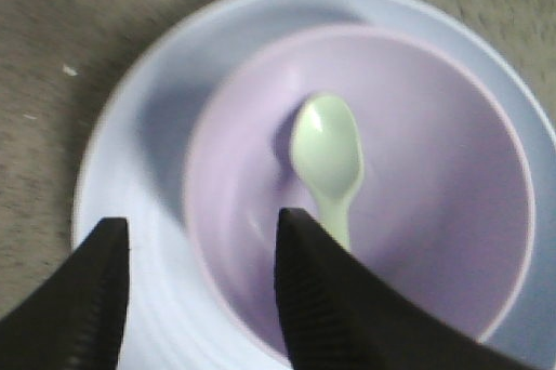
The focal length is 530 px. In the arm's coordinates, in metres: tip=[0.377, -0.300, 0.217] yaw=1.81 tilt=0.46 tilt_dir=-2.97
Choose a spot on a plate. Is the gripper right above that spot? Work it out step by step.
Plate: at (184, 347)
Going straight down, the gripper lands at: (187, 208)
Gap right in the picture ≈ 0.000 m
Gap up in the picture ≈ -0.064 m
Picture right, in the arm's axes = (cos(yaw), sin(yaw)) = (cos(1.81), sin(1.81)) = (-0.237, 0.972)
Picture up, in the arm's axes = (-sin(yaw), cos(yaw)) = (-0.972, -0.237)
Move = gap right · picture right + gap up · picture up = 0.000 · (-0.237, 0.972) + (-0.064) · (-0.972, -0.237) = (0.062, 0.015) m
Target = tip + move = (0.377, -0.300) + (0.062, 0.015) = (0.439, -0.285) m
Length of the move = √(0.062² + 0.015²) = 0.064 m
Lined up (within 0.02 m)? 0.064 ≥ 0.02, so no
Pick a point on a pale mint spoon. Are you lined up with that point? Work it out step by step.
Pale mint spoon: at (326, 142)
Going straight down, the gripper lands at: (187, 208)
Gap right in the picture ≈ 0.063 m
Gap up in the picture ≈ 0.027 m
Picture right, in the arm's axes = (cos(yaw), sin(yaw)) = (cos(1.81), sin(1.81)) = (-0.237, 0.972)
Picture up, in the arm's axes = (-sin(yaw), cos(yaw)) = (-0.972, -0.237)
Move = gap right · picture right + gap up · picture up = 0.063 · (-0.237, 0.972) + 0.027 · (-0.972, -0.237) = (-0.041, 0.055) m
Target = tip + move = (0.377, -0.300) + (-0.041, 0.055) = (0.336, -0.245) m
Length of the move = √((-0.041)² + 0.055²) = 0.069 m
Lined up (within 0.02 m)? 0.069 ≥ 0.02, so no
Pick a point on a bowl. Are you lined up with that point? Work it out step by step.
Bowl: at (441, 216)
Going straight down, the gripper lands at: (187, 208)
Gap right in the picture ≈ 0.116 m
Gap up in the picture ≈ -0.007 m
Picture right, in the arm's axes = (cos(yaw), sin(yaw)) = (cos(1.81), sin(1.81)) = (-0.237, 0.972)
Picture up, in the arm's axes = (-sin(yaw), cos(yaw)) = (-0.972, -0.237)
Move = gap right · picture right + gap up · picture up = 0.116 · (-0.237, 0.972) + (-0.007) · (-0.972, -0.237) = (-0.021, 0.114) m
Target = tip + move = (0.377, -0.300) + (-0.021, 0.114) = (0.356, -0.186) m
Length of the move = √((-0.021)² + 0.114²) = 0.116 m
Lined up (within 0.02 m)? 0.116 ≥ 0.02, so no
